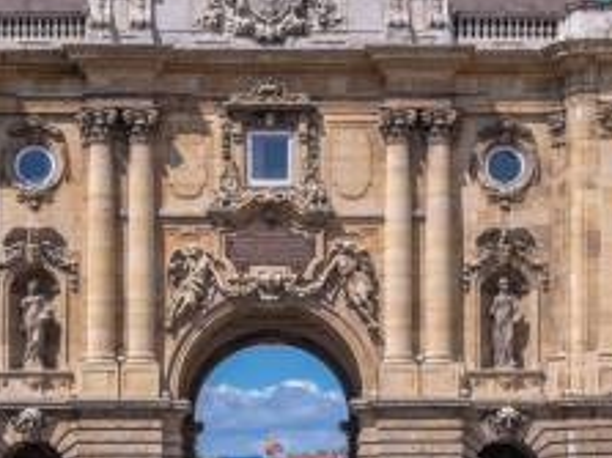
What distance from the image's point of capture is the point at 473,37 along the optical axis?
66190 mm

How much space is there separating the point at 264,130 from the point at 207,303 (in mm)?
4797

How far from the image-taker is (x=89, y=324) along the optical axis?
6529 centimetres

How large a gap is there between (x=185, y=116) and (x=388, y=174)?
18.2ft

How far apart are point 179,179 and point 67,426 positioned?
710 cm

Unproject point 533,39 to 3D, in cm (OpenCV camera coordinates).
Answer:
(594, -494, 6588)

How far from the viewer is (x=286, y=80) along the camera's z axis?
66.3 m

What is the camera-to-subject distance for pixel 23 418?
212ft

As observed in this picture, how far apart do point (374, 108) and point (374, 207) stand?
2.59 m

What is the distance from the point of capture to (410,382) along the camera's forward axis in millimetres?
64803

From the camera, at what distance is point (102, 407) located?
212 feet

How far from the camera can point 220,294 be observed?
66028mm

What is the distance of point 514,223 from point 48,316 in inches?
488

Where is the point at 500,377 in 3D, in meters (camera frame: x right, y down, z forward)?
(5.02, 3.82, 65.24)

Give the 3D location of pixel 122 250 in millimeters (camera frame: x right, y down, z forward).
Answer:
(-4777, 570, 65702)

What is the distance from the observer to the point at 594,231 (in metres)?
64.6

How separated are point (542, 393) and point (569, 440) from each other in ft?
5.50

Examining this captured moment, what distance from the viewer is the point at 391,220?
65689mm
